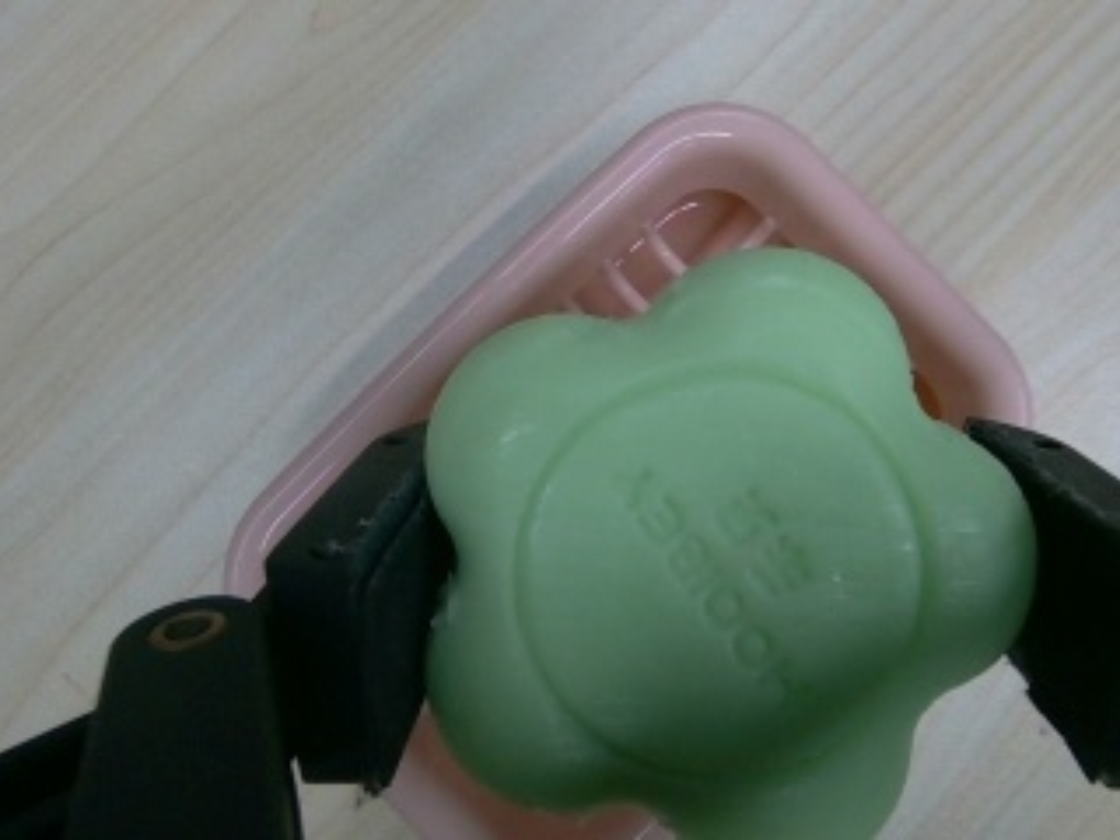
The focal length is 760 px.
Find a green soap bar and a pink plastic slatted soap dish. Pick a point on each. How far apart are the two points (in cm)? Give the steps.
Green soap bar: at (743, 540), depth ≈ 7.1 cm
Pink plastic slatted soap dish: at (719, 183), depth ≈ 13.1 cm
Difference in the image plane ≈ 5.2 cm
Depth difference = 13.1 - 7.1 = 6.0 cm
Straight-line distance = √(difference in the image plane² + depth difference²) = √(5.2² + 6.0²) = 7.9 cm
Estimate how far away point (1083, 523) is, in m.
0.075
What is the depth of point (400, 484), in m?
0.076
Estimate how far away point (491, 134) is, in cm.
15.4
